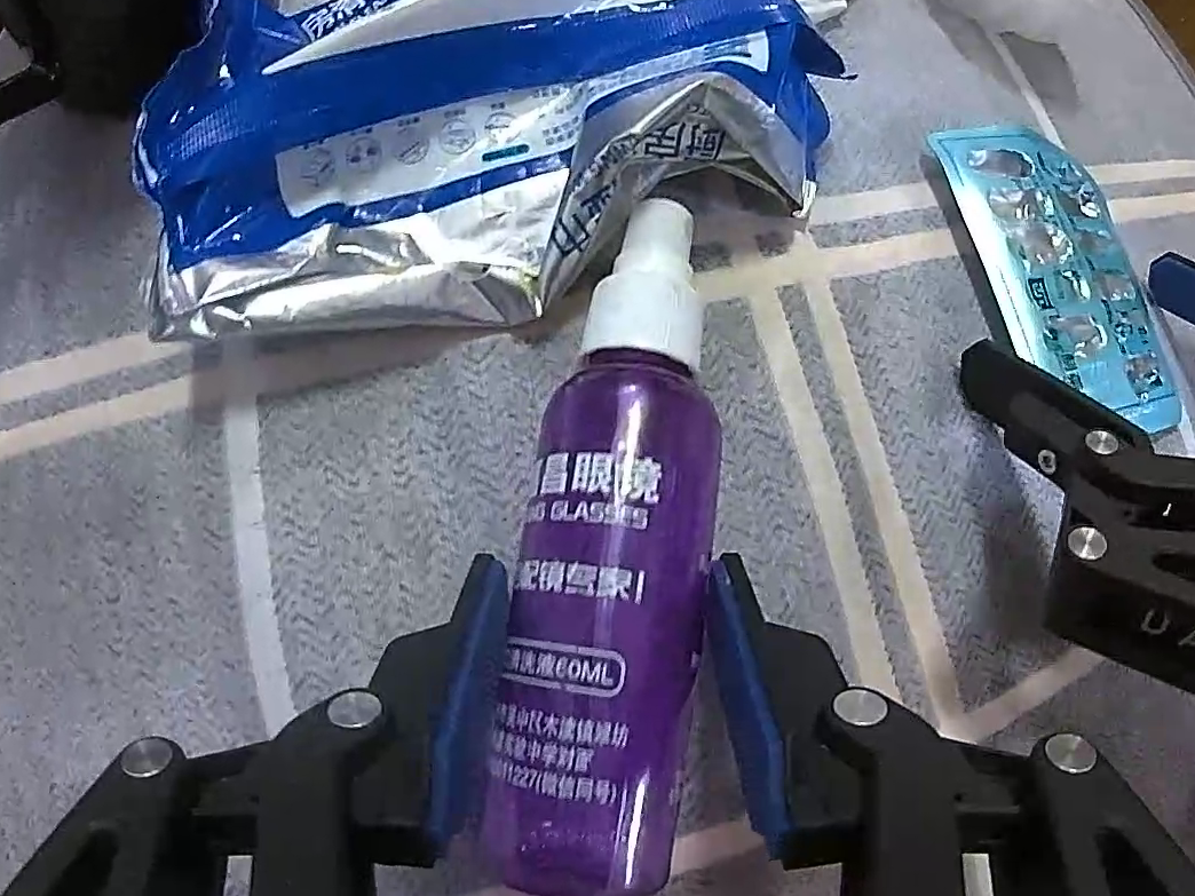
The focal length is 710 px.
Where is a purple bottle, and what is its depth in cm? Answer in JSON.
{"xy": [588, 742], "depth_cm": 9.4}
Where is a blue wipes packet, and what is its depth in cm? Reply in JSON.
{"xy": [422, 148], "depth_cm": 13.8}
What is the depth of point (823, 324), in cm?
15.6
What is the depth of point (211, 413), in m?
0.13
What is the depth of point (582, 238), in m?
0.14
